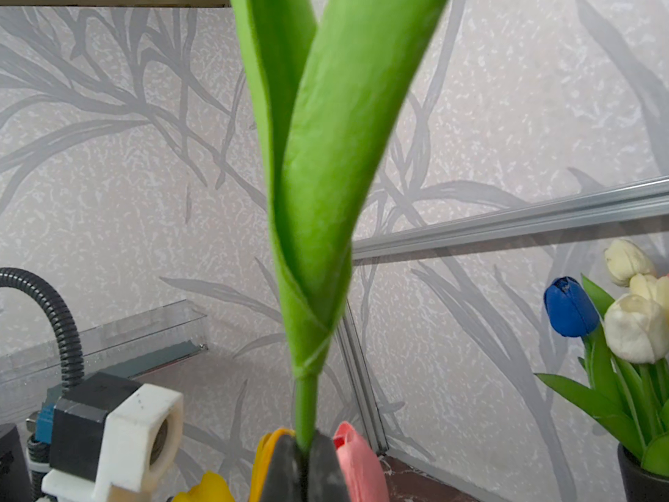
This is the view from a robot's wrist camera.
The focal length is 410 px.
In this image, the depth of pixel x=400, y=190 is roughly 0.698 m.
Measured point to point, pixel x=208, y=369 and pixel x=306, y=208 are 0.762 m apart.
The estimated depth of pixel x=183, y=178 from the camera is 0.765 m.
